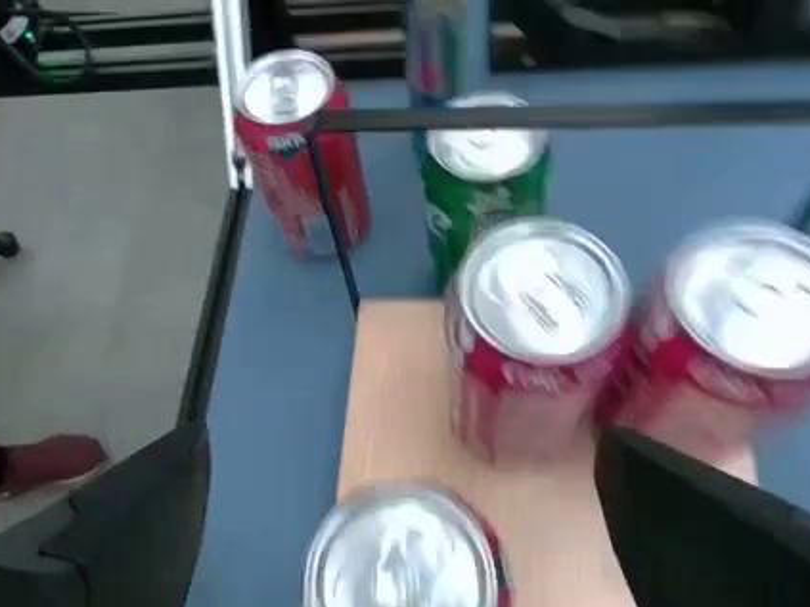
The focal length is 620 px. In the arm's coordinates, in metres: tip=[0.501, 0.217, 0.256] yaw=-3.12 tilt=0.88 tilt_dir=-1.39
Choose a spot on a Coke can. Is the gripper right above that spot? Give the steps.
Coke can: at (406, 590)
Going straight down, the gripper lands at: (441, 541)
Offset right in the picture ≈ -0.010 m
Offset up in the picture ≈ -0.013 m
Picture right, in the arm's axes = (cos(yaw), sin(yaw)) = (cos(-3.12), sin(-3.12)) = (-1.000, -0.022)
Picture up, in the arm's axes = (-sin(yaw), cos(yaw)) = (0.022, -1.000)
Move = offset right × picture right + offset up × picture up = -0.010 × (-1.000, -0.022) + (-0.013) × (0.022, -1.000) = (0.010, 0.013) m
Target = tip + move = (0.501, 0.217) + (0.010, 0.013) = (0.511, 0.230) m
Length of the move = √(0.010² + 0.013²) = 0.016 m
Lined up (within 0.02 m)? 0.016 < 0.02, so yes
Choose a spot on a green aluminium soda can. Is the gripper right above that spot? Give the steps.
Green aluminium soda can: at (487, 163)
Going straight down, the gripper lands at: (441, 541)
Offset right in the picture ≈ 0.031 m
Offset up in the picture ≈ 0.175 m
Picture right, in the arm's axes = (cos(yaw), sin(yaw)) = (cos(-3.12), sin(-3.12)) = (-1.000, -0.022)
Picture up, in the arm's axes = (-sin(yaw), cos(yaw)) = (0.022, -1.000)
Move = offset right × picture right + offset up × picture up = 0.031 × (-1.000, -0.022) + 0.175 × (0.022, -1.000) = (-0.027, -0.176) m
Target = tip + move = (0.501, 0.217) + (-0.027, -0.176) = (0.474, 0.041) m
Length of the move = √((-0.027)² + (-0.176)²) = 0.178 m
Lined up (within 0.02 m)? 0.178 ≥ 0.02, so no
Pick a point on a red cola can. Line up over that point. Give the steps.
Red cola can: at (751, 324)
Going straight down, the gripper lands at: (441, 541)
Offset right in the picture ≈ 0.099 m
Offset up in the picture ≈ 0.062 m
Picture right, in the arm's axes = (cos(yaw), sin(yaw)) = (cos(-3.12), sin(-3.12)) = (-1.000, -0.022)
Picture up, in the arm's axes = (-sin(yaw), cos(yaw)) = (0.022, -1.000)
Move = offset right × picture right + offset up × picture up = 0.099 × (-1.000, -0.022) + 0.062 × (0.022, -1.000) = (-0.098, -0.064) m
Target = tip + move = (0.501, 0.217) + (-0.098, -0.064) = (0.403, 0.153) m
Length of the move = √((-0.098)² + (-0.064)²) = 0.117 m
Already lined up (within 0.02 m)? 0.117 ≥ 0.02, so no
